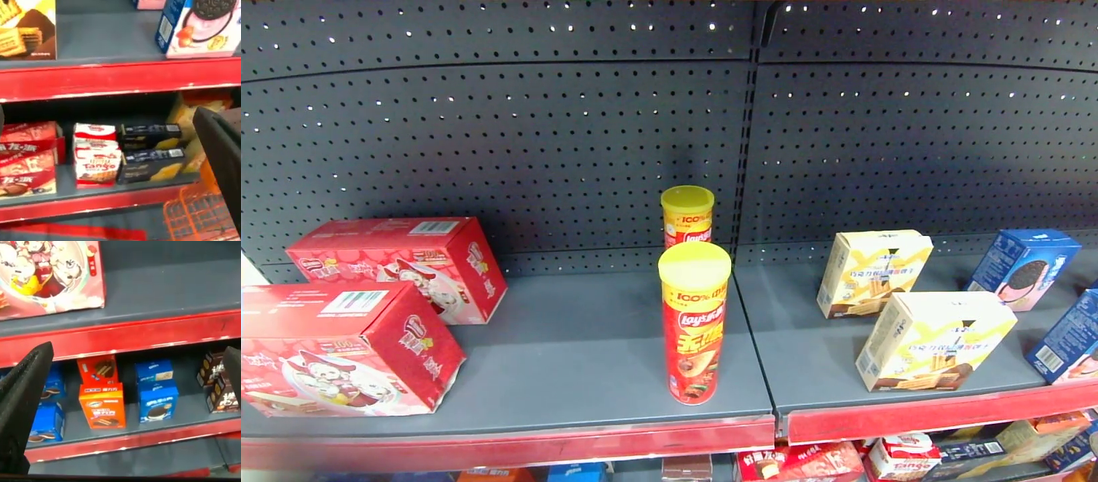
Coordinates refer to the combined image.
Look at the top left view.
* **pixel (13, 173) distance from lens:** 554mm.
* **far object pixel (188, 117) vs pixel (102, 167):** Pixel (188, 117).
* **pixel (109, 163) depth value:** 610mm.
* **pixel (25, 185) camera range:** 594mm.
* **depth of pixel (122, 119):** 857mm.
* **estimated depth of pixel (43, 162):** 580mm.
